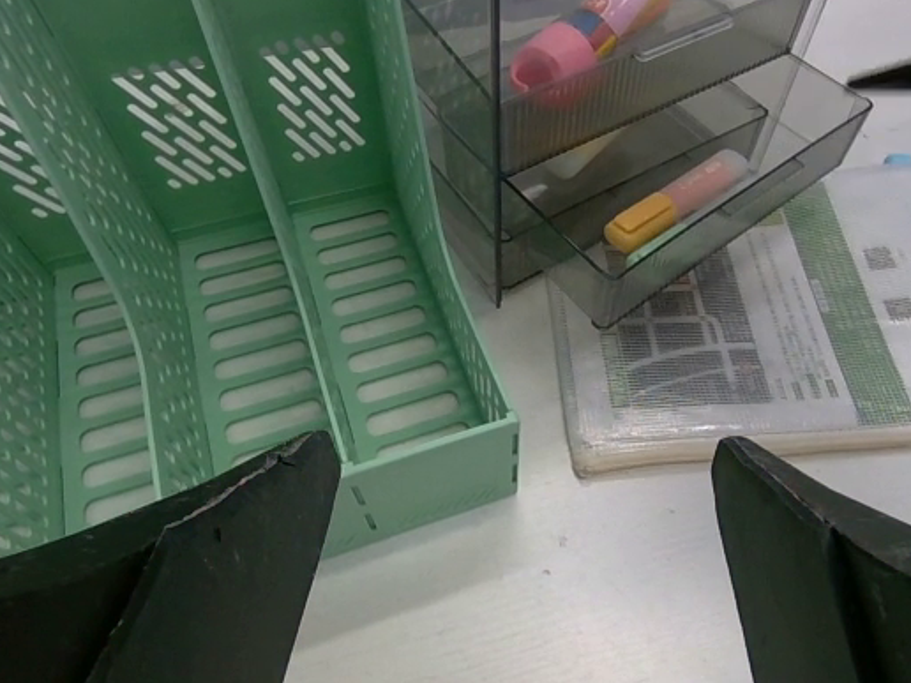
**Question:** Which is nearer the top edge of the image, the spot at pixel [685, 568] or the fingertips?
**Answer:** The fingertips are nearer the top of the image than the spot at pixel [685, 568].

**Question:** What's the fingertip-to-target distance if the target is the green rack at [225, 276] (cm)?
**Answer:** Roughly 39.5cm.

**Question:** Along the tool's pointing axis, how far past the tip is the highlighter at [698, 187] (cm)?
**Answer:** Close to 28.9cm.

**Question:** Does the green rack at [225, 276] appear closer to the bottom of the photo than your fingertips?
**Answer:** No.

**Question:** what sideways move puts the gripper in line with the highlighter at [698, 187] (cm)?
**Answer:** Close to 10.0cm right.

